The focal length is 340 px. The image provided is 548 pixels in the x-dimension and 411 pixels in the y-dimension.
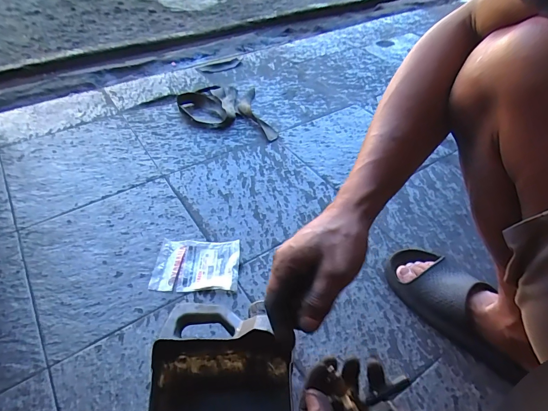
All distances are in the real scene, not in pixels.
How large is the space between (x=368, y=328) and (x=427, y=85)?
0.369 m

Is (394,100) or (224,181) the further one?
(224,181)

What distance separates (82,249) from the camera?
611mm

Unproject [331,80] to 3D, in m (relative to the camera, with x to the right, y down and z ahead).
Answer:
(0.177, -0.390, 1.076)

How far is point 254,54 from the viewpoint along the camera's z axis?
1.209 metres

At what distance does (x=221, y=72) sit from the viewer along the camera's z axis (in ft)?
3.542

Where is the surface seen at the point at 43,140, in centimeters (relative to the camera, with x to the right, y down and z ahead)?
(-56.5, -16.0, 81.7)

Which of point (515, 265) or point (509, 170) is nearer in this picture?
point (509, 170)

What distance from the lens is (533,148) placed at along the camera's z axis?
0.283m

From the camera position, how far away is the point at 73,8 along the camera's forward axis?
150.7 cm

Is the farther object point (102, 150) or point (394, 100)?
point (102, 150)

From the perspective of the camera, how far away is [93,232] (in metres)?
0.640

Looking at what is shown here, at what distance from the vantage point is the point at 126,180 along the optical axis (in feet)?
2.414

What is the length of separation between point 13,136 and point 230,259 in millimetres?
660

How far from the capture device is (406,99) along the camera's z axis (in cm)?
34.7

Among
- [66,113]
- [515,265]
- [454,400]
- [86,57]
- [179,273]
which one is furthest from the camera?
[86,57]

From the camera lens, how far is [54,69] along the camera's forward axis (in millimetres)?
1128

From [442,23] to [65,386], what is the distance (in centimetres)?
64.1

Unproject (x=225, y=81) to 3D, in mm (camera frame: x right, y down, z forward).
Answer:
(-149, -380, 1040)

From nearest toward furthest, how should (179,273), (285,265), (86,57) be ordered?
1. (285,265)
2. (179,273)
3. (86,57)

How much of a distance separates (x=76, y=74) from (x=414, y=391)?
1.259 metres

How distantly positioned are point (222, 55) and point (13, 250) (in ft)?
3.030

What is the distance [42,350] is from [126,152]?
17.98 inches
